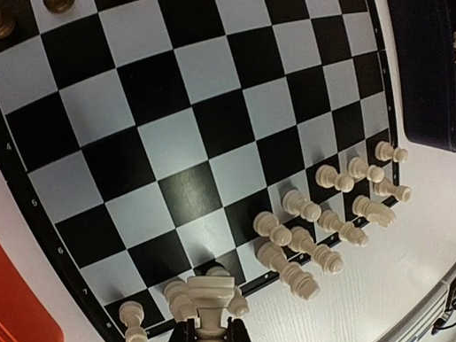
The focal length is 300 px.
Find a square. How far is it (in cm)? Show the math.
Position in the image: (205, 62)
Opposite edges: (199, 42), (216, 95)
Apparent size = sqrt((216 - 199)^2 + (95 - 42)^2) = 56 px
True size ≈ 3.1 cm
Distance = focal length * true size / apparent size = 300 * 3.1 / 56 = 16.6 cm
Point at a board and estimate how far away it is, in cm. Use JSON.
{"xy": [155, 117], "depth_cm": 15.5}
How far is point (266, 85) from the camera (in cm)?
17.2
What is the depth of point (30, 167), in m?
0.140
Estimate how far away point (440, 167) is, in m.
0.294
